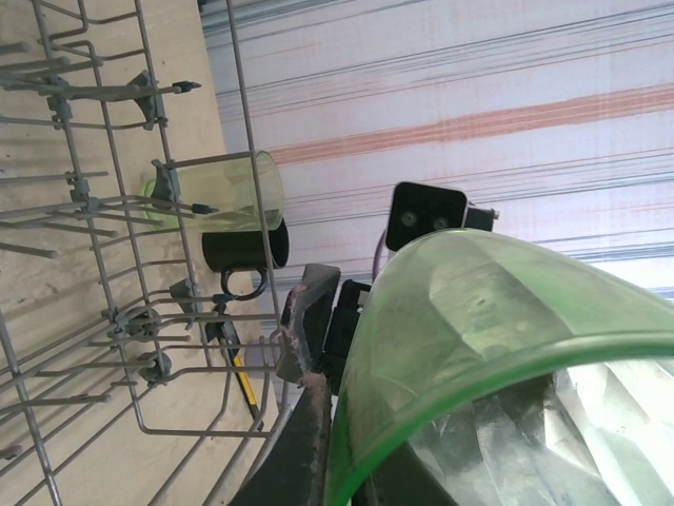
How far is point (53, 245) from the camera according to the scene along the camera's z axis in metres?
0.332

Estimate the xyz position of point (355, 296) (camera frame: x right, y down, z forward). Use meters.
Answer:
(0.013, 0.027, 0.245)

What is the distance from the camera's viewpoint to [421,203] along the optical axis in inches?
9.07

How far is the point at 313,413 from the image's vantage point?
3.02 inches

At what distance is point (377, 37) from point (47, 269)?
54.5cm

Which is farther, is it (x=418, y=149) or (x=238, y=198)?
(x=418, y=149)

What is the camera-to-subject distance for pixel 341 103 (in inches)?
26.07

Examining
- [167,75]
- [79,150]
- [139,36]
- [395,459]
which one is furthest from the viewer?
[167,75]

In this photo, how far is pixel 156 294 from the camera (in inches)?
17.92

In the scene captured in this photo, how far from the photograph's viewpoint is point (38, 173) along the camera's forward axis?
1.068 feet

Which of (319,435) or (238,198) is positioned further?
(238,198)

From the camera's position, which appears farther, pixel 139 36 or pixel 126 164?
pixel 139 36

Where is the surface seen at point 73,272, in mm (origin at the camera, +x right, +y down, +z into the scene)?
(-223, 19, 349)

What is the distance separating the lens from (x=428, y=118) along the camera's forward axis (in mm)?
644

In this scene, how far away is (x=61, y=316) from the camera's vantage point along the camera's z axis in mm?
334

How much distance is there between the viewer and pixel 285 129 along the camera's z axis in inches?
27.13

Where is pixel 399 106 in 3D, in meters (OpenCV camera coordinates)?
(0.106, -0.226, 0.648)

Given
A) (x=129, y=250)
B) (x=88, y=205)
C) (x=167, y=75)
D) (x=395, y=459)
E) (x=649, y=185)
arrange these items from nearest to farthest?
(x=395, y=459) → (x=88, y=205) → (x=129, y=250) → (x=167, y=75) → (x=649, y=185)

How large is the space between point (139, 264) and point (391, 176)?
0.426 metres

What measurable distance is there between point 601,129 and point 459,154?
0.205m

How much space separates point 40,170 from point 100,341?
155mm

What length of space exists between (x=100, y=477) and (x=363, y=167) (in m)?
0.533

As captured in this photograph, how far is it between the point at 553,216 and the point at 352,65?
1.304 ft
